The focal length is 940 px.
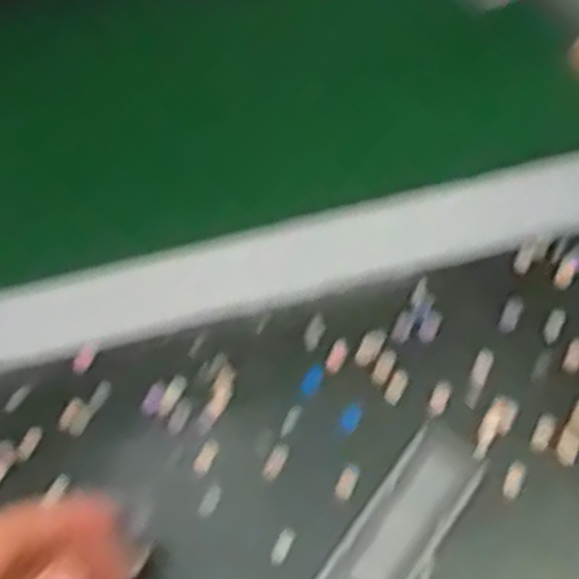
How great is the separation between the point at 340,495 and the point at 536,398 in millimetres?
104

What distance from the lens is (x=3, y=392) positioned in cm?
46.6

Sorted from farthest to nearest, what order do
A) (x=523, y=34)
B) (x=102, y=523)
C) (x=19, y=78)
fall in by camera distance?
(x=19, y=78) > (x=523, y=34) > (x=102, y=523)

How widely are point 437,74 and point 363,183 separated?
77mm

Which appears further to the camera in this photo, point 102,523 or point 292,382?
point 292,382

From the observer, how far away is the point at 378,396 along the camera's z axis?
454mm

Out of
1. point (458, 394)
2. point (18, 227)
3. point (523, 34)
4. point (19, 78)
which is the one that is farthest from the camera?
point (18, 227)

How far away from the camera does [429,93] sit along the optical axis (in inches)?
20.84

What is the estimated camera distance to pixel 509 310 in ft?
1.531

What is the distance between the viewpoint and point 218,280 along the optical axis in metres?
0.479

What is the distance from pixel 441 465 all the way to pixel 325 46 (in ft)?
0.811

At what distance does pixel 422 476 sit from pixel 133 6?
363 mm

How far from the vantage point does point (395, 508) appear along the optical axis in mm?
425

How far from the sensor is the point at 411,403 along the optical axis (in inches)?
17.76

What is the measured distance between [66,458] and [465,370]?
19.5cm

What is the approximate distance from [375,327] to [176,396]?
0.103 meters

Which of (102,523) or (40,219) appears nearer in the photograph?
(102,523)

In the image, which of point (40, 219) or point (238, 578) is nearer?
point (238, 578)

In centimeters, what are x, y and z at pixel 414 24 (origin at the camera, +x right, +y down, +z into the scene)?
(7.0, -14.8, 51.5)

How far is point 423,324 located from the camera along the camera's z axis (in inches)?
18.31

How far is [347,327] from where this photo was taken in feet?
1.534

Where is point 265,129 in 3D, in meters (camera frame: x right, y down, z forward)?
(-0.014, -0.096, 0.556)

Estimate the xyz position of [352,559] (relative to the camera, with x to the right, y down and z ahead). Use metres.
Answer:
(0.028, 0.118, 0.419)
